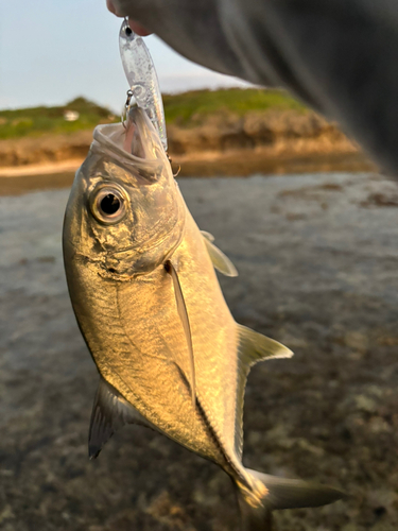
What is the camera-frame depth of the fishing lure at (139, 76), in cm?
22.2
